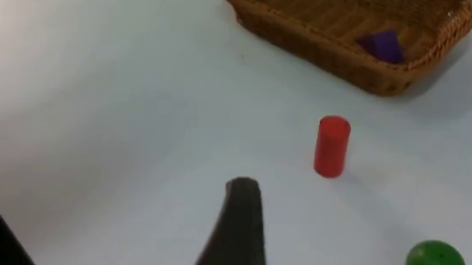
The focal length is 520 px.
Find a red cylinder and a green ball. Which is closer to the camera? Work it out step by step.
Red cylinder: at (333, 135), depth ≈ 47.7 cm
Green ball: at (429, 252), depth ≈ 41.1 cm
Depths: 41.1 < 47.7
Closer: green ball
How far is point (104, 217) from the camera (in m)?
0.488
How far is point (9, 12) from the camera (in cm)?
76.0
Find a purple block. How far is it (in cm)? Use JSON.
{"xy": [382, 45], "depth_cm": 63.6}
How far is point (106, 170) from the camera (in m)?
0.530
